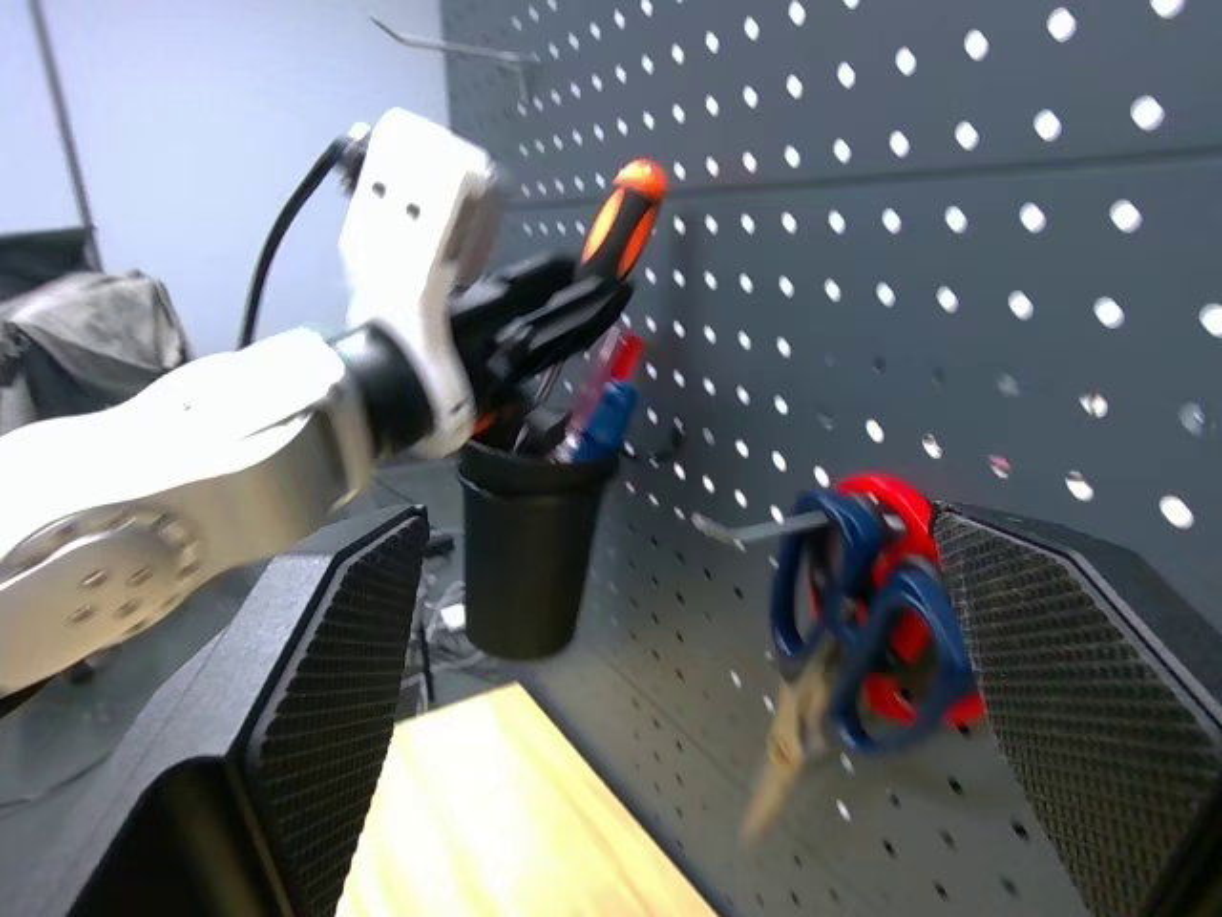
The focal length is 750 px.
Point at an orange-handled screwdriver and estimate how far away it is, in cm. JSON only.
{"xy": [621, 228], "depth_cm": 31.0}
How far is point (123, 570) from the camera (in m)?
0.20
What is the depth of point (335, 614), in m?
0.07
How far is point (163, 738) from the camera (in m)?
0.06
